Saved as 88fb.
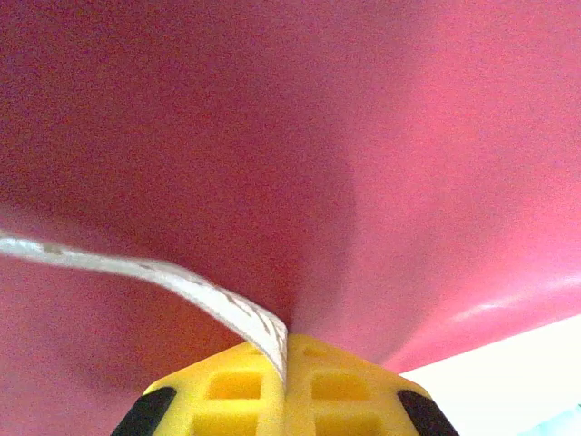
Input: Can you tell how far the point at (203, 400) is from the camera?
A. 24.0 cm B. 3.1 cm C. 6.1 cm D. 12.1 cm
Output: C
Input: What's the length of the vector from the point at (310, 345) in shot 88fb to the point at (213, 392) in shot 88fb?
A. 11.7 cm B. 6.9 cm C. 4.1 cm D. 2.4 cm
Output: D
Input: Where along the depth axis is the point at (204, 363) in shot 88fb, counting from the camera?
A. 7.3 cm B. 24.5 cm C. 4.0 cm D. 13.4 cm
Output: A
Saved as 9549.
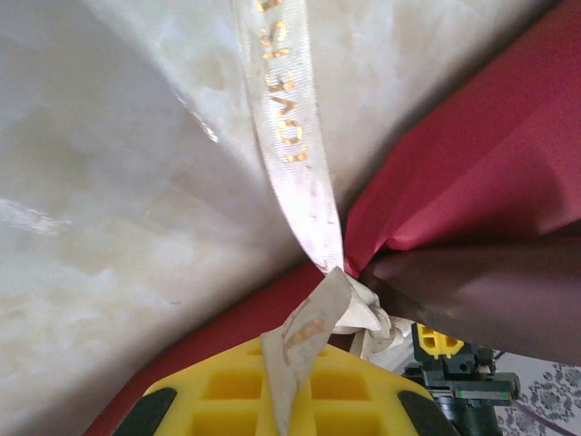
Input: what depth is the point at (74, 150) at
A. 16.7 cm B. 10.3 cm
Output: B
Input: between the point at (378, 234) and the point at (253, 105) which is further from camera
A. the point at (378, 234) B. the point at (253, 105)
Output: A
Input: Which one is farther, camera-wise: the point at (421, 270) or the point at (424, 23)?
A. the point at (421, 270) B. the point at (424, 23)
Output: A
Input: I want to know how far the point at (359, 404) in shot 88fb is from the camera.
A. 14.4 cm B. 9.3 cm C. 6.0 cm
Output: C
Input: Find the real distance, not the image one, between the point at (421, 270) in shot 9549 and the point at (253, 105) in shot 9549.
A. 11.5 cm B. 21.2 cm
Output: A
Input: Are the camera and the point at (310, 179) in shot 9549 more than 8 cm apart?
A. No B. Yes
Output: B
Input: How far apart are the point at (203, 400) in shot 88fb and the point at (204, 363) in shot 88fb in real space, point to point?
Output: 1.3 cm
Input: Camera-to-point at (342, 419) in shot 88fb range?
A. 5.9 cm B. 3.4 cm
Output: A
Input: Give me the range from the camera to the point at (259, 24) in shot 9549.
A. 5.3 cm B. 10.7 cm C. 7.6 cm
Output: B
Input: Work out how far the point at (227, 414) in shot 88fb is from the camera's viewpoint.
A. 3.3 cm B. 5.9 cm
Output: B
